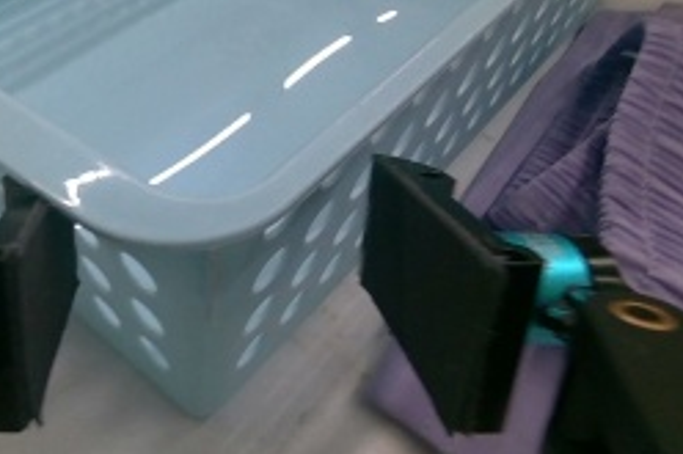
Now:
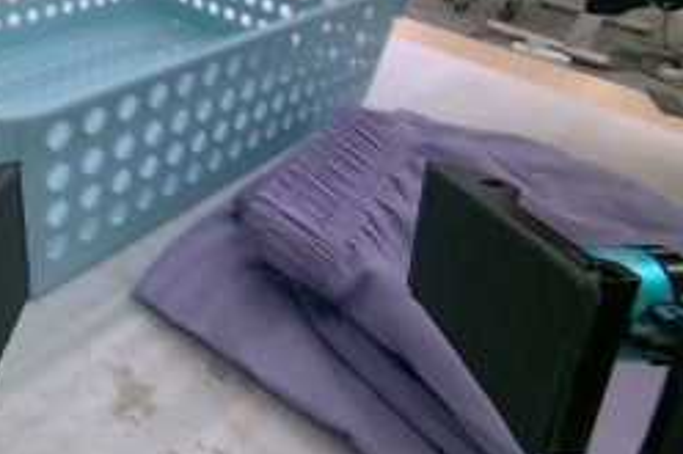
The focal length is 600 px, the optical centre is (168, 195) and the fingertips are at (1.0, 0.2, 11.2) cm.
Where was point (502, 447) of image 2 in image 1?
out of view
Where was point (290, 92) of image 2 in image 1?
[554, 12]
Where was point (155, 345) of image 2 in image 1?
out of view
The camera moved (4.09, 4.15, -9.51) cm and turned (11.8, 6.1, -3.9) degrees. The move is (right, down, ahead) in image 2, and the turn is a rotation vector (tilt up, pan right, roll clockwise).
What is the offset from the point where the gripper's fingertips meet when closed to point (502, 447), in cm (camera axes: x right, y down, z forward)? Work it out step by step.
In image 1: out of view, so can't triangulate
Estimated depth ≈ 16.5 cm
Right of the camera = (x - centre x) · depth / focal length = (502 - 168) · 16.5 / 600 = 9.2 cm
Down from the camera = (y - centre y) · depth / focal length = (447 - 195) · 16.5 / 600 = 6.9 cm
From the fingertips = (right, down, depth) - fingertips = (9.2, 6.9, 16.5) - (1.0, 0.2, 11.2) = (8.2, 6.7, 5.3) cm
Between the fingers? no
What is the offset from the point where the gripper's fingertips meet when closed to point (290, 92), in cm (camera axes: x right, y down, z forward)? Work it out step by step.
In image 1: (554, 12)
Lens distortion: small
With the camera's turn undone = (554, 12) rotated by (-11.8, -6.1, 3.9) degrees = (464, 169)
Shift in x = 464 - 290 = 174 px
Pixels from centre = 464 - 168 = 296 px
Depth = (focal length · move right - pixels from centre · move ahead) / shift = (600 · 4.09 - 296 · (-9.51)) / 174 = (2454 - (-2814.96)) / 174 = 5268.96 / 174 = 30.3 cm
Right of the camera = (x - centre x) · depth / focal length = (290 - 168) · 30.3 / 600 = 6.2 cm
Down from the camera = (y - centre y) · depth / focal length = (92 - 195) · 30.3 / 600 = -5.2 cm
From the fingertips = (right, down, depth) - fingertips = (6.2, -5.2, 30.3) - (1.0, 0.2, 11.2) = (5.2, -5.4, 19.1) cm
Between the fingers? no
